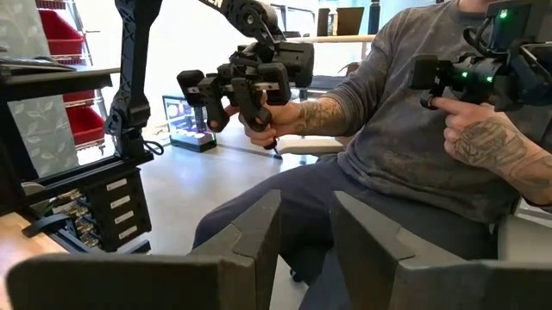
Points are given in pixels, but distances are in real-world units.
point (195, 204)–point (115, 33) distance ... 1.68 metres
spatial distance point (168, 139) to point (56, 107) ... 1.19 metres
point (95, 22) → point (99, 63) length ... 0.32 metres
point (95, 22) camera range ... 2.26 metres
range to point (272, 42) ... 0.36 metres
